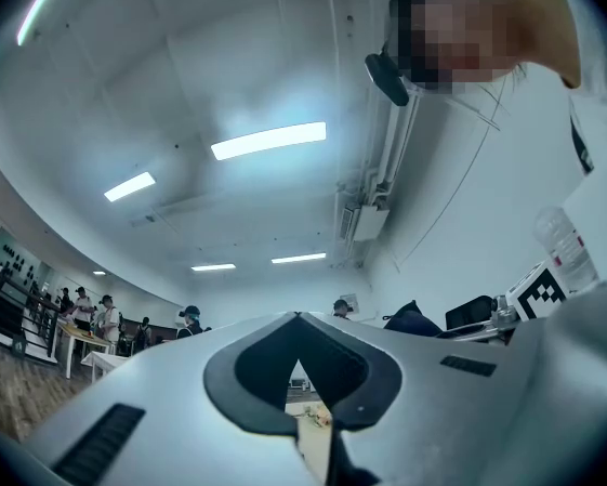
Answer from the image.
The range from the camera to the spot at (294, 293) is 468 centimetres.
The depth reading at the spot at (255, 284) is 490 centimetres.
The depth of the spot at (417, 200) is 211 centimetres.
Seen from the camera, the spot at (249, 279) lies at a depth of 498 centimetres.
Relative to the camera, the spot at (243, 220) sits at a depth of 335 centimetres.
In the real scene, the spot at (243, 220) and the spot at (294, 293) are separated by 260 centimetres, point to point.
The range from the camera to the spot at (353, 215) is 267 centimetres.
